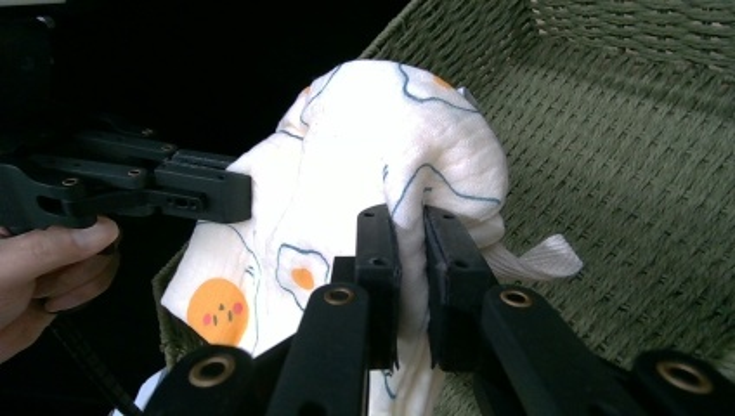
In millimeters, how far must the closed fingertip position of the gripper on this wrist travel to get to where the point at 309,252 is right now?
28

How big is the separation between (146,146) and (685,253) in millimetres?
288

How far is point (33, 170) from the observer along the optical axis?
14.9 centimetres

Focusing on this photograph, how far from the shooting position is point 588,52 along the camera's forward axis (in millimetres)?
307

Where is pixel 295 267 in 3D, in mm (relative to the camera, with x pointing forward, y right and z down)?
(124, -23, 19)

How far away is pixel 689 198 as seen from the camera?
216 millimetres

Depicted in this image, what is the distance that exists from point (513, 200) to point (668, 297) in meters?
0.109

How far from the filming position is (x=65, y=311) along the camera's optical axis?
0.210 metres

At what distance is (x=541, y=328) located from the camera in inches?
2.39

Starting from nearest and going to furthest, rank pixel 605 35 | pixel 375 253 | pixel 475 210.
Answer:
pixel 375 253
pixel 475 210
pixel 605 35

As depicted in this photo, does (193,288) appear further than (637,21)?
No

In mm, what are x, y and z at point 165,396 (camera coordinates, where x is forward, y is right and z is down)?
(46, -25, 23)

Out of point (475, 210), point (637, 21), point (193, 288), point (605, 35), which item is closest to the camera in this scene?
point (475, 210)

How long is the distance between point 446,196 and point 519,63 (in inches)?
11.78

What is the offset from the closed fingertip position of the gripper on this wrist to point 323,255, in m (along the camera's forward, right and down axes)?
(0.002, -0.022, 0.006)

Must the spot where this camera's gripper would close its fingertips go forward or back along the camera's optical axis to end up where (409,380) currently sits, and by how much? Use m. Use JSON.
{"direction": "back", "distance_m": 0.028}

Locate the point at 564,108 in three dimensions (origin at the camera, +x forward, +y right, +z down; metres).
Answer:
(0.294, 0.156, -0.079)

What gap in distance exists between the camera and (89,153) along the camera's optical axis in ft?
0.583

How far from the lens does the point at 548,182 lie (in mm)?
271

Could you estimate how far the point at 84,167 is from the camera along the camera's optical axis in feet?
0.516

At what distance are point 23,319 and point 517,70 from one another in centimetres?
39.3

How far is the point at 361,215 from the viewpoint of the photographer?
0.313 feet

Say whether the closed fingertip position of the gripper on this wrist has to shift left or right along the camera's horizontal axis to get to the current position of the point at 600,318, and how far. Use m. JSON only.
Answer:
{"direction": "right", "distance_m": 0.124}

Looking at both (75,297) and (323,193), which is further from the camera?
(75,297)

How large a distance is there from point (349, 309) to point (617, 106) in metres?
0.291

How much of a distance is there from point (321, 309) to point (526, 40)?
360mm

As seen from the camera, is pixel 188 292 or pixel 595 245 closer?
pixel 188 292
